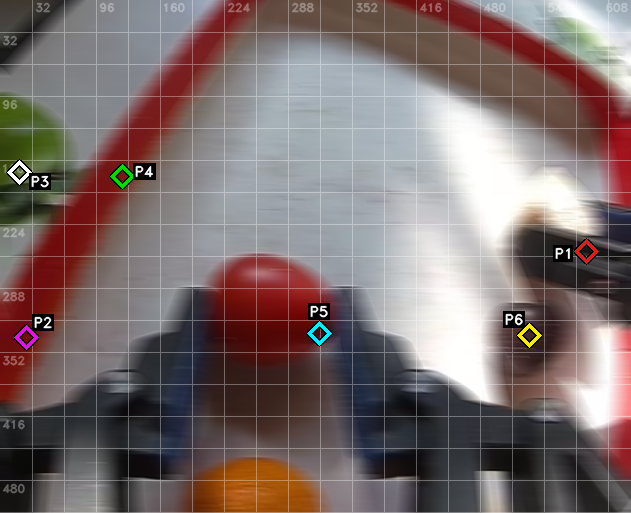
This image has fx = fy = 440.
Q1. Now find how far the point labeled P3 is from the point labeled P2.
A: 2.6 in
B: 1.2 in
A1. A

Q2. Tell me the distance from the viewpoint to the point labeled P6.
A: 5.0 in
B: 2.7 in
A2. A

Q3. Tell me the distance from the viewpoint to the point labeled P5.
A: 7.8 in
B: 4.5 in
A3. B

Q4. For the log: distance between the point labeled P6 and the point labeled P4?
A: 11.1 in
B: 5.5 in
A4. B

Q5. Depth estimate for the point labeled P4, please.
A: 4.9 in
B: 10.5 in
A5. A

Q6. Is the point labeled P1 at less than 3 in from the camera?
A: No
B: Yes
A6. A

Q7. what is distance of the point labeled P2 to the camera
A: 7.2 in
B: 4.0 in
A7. B

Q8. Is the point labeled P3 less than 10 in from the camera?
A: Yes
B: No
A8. A

